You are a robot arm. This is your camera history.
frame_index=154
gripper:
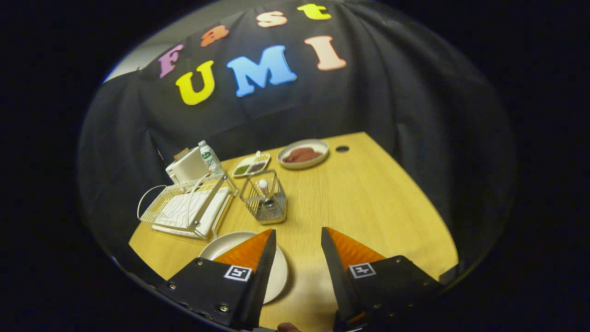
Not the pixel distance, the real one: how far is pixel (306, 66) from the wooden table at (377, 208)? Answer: 775 mm
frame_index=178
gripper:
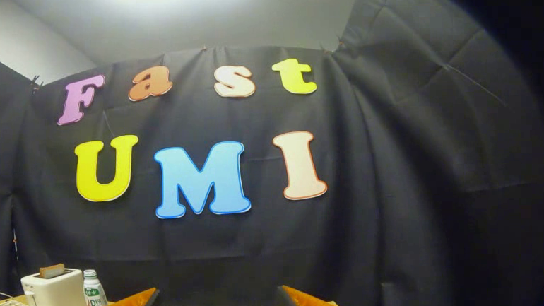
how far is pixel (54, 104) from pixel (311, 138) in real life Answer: 1334 mm
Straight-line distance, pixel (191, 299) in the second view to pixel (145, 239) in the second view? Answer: 297 mm
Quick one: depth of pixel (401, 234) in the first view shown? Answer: 201 mm
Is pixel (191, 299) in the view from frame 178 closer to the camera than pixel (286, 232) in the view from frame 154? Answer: no
